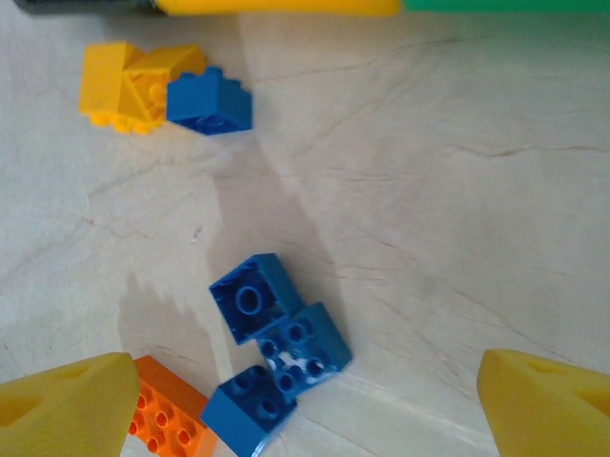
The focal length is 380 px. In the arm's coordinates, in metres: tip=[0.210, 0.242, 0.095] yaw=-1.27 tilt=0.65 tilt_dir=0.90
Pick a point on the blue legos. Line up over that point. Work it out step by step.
Blue legos: at (276, 362)
Where the gripper would land: (379, 317)
Gap right in the image ≈ -0.042 m
Gap up in the image ≈ -0.020 m
Image right, in the arm's axes = (cos(yaw), sin(yaw)) = (cos(-1.27), sin(-1.27)) = (0.296, -0.955)
Image up, in the arm's axes = (-sin(yaw), cos(yaw)) = (0.955, 0.296)
Move = gap right × image right + gap up × image up = -0.042 × (0.296, -0.955) + (-0.020) × (0.955, 0.296) = (-0.032, 0.034) m
Target = tip + move = (0.210, 0.242) + (-0.032, 0.034) = (0.178, 0.276) m
Distance to move = √((-0.032)² + 0.034²) = 0.047 m
Lined up to begin with (within 0.02 m)? 0.047 ≥ 0.02, so no
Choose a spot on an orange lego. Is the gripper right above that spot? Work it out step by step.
Orange lego: at (171, 419)
Where the gripper would land: (379, 317)
Gap right in the image ≈ -0.105 m
Gap up in the image ≈ -0.056 m
Image right, in the arm's axes = (cos(yaw), sin(yaw)) = (cos(-1.27), sin(-1.27)) = (0.296, -0.955)
Image up, in the arm's axes = (-sin(yaw), cos(yaw)) = (0.955, 0.296)
Move = gap right × image right + gap up × image up = -0.105 × (0.296, -0.955) + (-0.056) × (0.955, 0.296) = (-0.085, 0.084) m
Target = tip + move = (0.210, 0.242) + (-0.085, 0.084) = (0.125, 0.326) m
Distance to move = √((-0.085)² + 0.084²) = 0.120 m
Lined up (within 0.02 m)? 0.120 ≥ 0.02, so no
